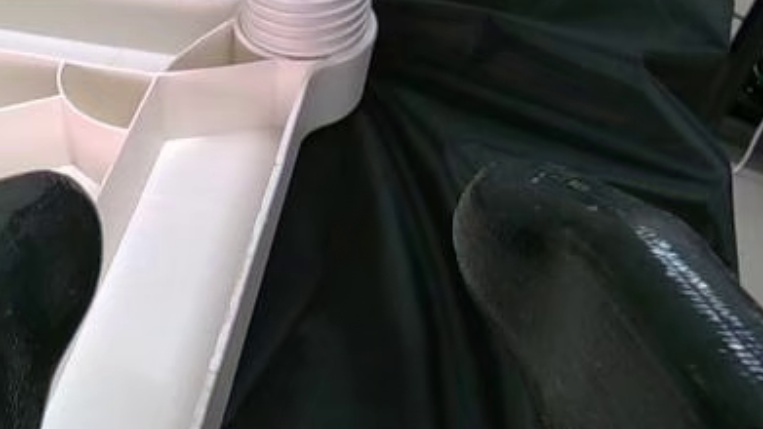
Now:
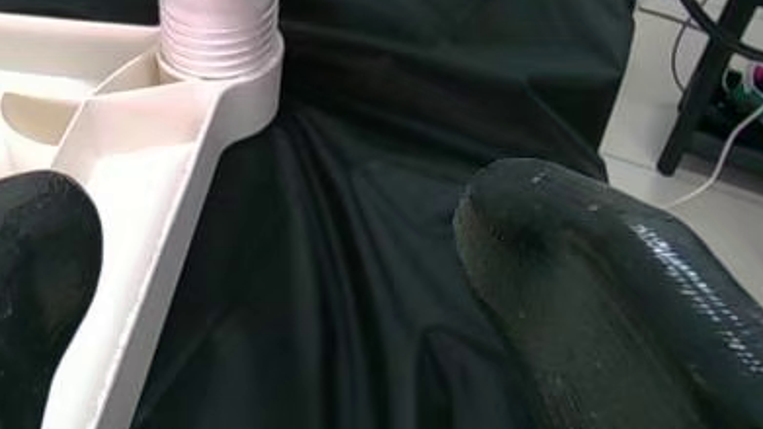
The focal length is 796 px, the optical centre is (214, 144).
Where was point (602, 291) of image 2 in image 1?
on the gripper
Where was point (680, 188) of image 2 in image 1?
hidden
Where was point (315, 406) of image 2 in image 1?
[419, 413]
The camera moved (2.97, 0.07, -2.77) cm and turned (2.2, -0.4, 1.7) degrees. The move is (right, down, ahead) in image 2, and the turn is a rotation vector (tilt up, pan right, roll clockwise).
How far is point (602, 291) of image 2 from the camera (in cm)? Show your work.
Match in image 1: it moves with the camera, so can't triangulate
Depth by eye: about 7.1 cm
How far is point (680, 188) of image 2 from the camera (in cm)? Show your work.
Match in image 1: hidden, so can't triangulate
Depth by eye: about 101.8 cm
